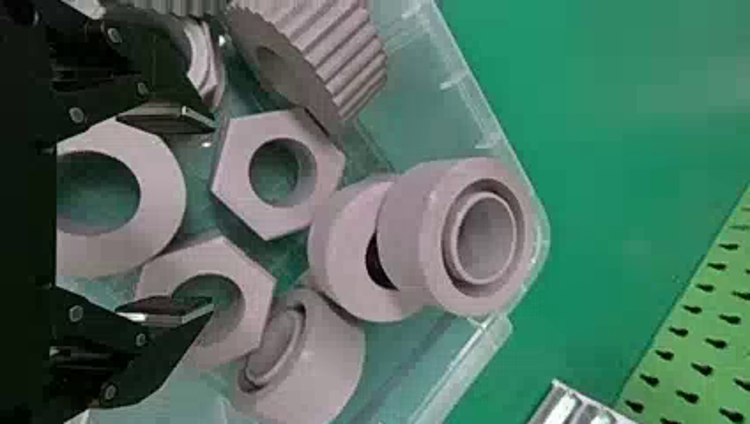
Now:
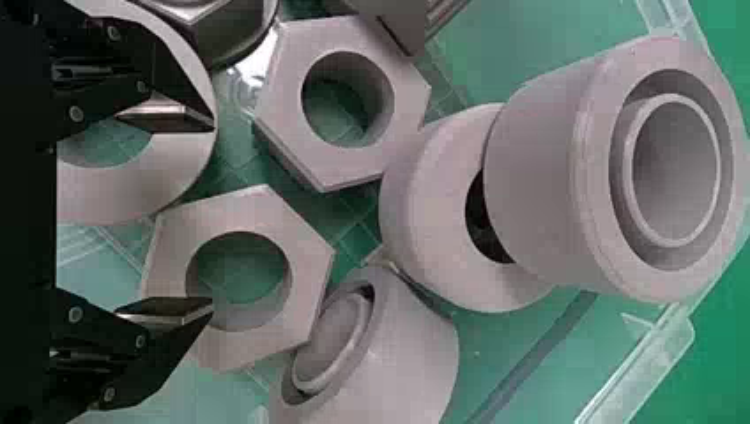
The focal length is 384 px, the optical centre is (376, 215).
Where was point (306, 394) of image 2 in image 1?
[258, 387]
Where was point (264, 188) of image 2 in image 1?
[223, 240]
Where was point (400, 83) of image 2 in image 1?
[322, 158]
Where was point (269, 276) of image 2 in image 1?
[224, 297]
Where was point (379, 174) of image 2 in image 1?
[307, 225]
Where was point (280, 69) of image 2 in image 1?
[230, 153]
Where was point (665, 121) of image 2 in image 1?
[483, 206]
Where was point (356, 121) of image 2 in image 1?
[291, 173]
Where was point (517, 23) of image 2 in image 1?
[406, 115]
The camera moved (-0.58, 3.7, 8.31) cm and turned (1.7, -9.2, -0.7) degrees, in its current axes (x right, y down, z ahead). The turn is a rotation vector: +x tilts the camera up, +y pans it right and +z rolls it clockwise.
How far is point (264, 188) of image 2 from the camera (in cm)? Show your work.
Same point in image 1: (223, 240)
Lens distortion: small
Without the rotation = (223, 240) rotated by (-1.7, 9.2, 0.7) degrees = (290, 249)
Disparity in y = 249 − 188 = 61 px
Pixels from centre = 249 − 215 = 34 px
Depth = (focal length × move down − pixels from centre × move ahead) / disparity = (384 × 3.7 − 34 × 8.31) / 61 = (1420.8 − 282.54) / 61 = 1138.26 / 61 = 18.7 cm
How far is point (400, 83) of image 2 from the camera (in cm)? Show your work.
Same point in image 1: (322, 158)
Lens distortion: small
Without the rotation = (322, 158) rotated by (-1.7, 9.2, 0.7) degrees = (385, 170)
Disparity in y = 170 − 83 = 87 px
Pixels from centre = 170 − 215 = -45 px
Depth = (focal length × move down − pixels from centre × move ahead) / disparity = (384 × 3.7 − (-45) × 8.31) / 87 = (1420.8 − (-373.95)) / 87 = 1794.75 / 87 = 20.6 cm
